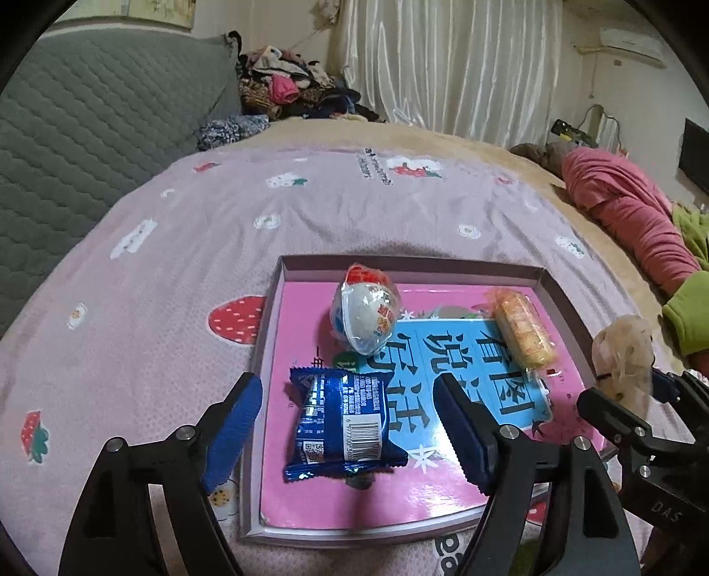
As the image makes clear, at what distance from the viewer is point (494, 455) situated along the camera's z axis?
2.58 inches

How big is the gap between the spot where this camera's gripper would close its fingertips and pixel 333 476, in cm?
7.4

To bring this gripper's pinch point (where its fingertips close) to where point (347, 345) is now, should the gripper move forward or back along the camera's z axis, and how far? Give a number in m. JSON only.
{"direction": "forward", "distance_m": 0.061}

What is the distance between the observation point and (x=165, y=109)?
0.56 meters

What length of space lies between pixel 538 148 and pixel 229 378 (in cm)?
176.8

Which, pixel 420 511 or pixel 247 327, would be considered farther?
pixel 247 327

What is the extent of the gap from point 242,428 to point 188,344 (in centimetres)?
14.7

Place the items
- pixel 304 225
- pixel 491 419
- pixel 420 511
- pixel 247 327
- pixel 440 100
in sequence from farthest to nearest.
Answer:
pixel 440 100
pixel 304 225
pixel 247 327
pixel 420 511
pixel 491 419

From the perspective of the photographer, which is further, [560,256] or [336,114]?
[336,114]

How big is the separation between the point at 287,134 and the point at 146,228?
2.463 ft

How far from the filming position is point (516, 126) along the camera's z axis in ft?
6.42

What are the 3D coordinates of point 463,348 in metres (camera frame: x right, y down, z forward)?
(0.098, 0.039, 0.220)

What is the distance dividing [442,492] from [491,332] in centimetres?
15.4

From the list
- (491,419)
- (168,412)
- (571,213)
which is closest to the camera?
(491,419)

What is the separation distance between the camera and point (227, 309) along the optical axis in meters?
0.23

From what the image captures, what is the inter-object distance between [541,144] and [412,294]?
320.2cm

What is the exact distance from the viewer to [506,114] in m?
1.87

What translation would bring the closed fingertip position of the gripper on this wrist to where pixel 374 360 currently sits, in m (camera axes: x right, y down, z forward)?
(0.020, 0.010, 0.080)

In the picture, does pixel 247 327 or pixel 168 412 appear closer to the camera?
pixel 168 412

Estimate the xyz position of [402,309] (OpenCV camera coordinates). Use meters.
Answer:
(0.049, 0.005, 0.250)

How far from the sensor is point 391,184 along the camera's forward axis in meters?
0.45

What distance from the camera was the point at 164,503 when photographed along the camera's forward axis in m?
0.11

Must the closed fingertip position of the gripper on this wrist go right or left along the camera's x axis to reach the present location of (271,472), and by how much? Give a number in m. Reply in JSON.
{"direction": "left", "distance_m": 0.048}

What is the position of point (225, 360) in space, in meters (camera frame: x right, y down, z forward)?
(-0.098, 0.046, 0.197)

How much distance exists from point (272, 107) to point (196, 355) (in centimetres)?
148.2

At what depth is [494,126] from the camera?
1.98 metres

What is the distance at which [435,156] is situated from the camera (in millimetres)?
709
